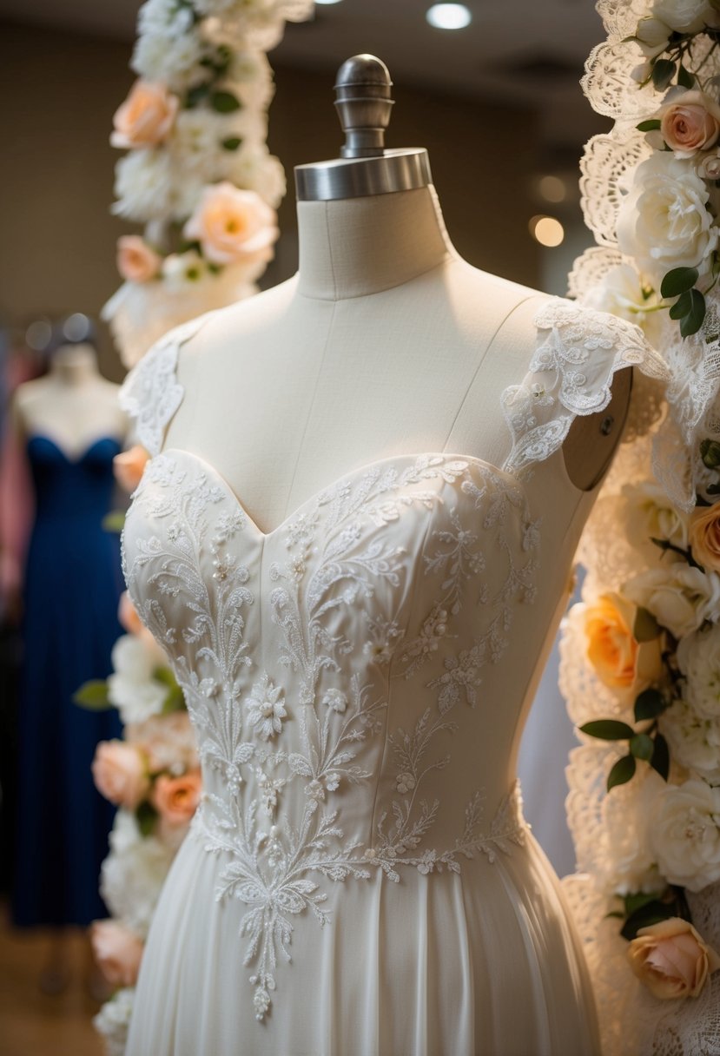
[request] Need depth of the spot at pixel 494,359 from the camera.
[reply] Roughly 142.4 cm
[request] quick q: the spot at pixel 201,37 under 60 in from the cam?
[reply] No
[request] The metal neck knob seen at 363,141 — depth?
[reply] Roughly 145.1 cm
